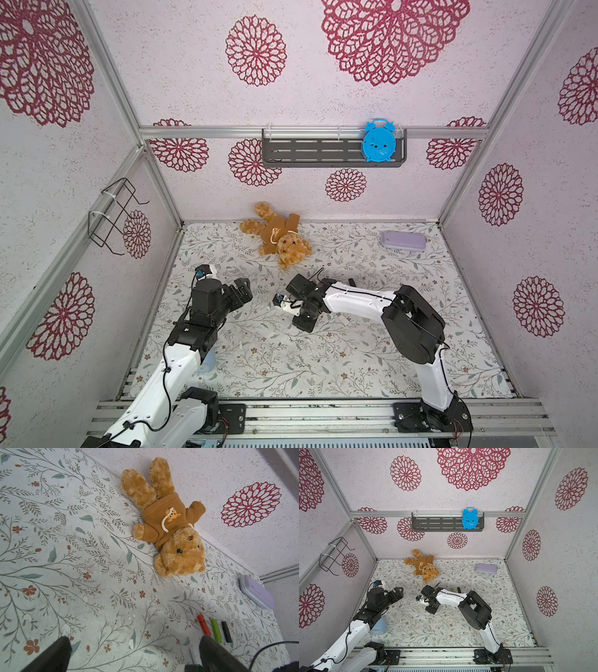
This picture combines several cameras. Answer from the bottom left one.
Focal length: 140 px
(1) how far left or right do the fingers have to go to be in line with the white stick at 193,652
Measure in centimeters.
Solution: Right: 12.7cm
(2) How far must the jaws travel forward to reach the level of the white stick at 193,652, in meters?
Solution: 0.138m
